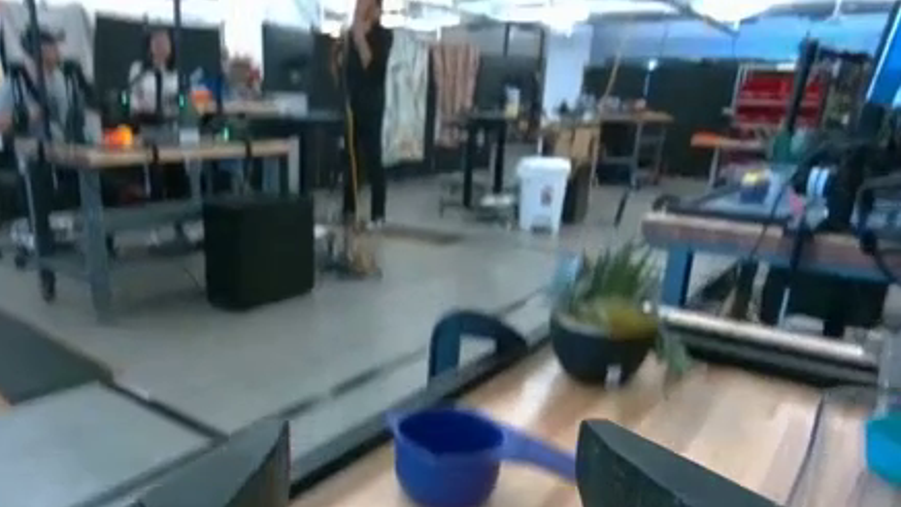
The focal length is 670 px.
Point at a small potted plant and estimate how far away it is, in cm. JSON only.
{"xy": [609, 330], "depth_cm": 62.1}
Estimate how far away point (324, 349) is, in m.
3.28
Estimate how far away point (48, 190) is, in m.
3.76
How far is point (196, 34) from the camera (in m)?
4.89
